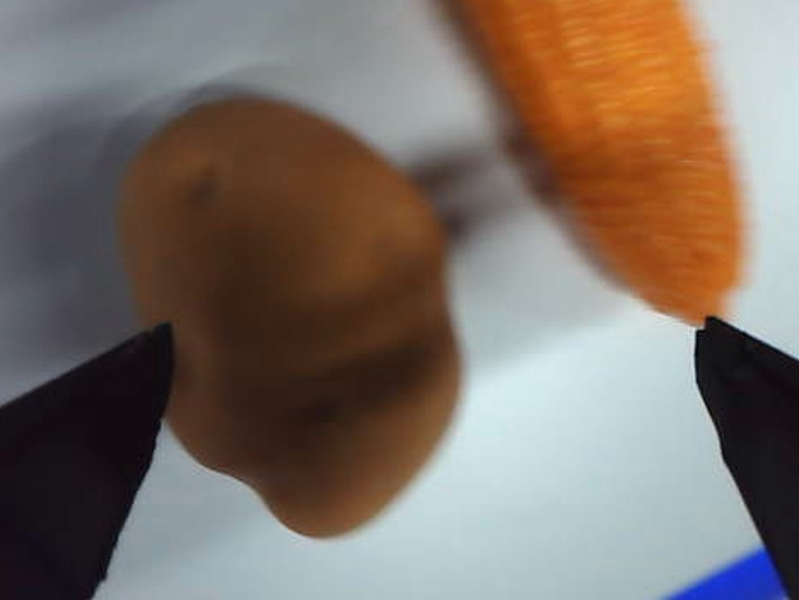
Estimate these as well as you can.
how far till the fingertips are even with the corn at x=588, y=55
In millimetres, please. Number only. 60
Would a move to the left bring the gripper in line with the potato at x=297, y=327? yes
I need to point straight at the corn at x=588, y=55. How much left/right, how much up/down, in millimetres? right by 34, up by 39
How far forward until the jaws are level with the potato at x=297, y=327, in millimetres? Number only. 19
